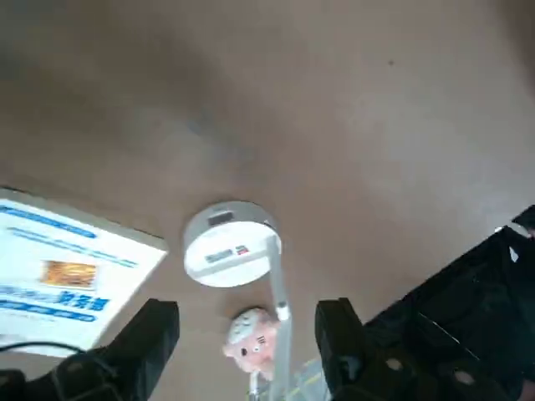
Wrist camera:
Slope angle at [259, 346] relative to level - 54°
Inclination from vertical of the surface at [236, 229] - 86°
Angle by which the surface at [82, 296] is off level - 1°
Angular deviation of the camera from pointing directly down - 42°
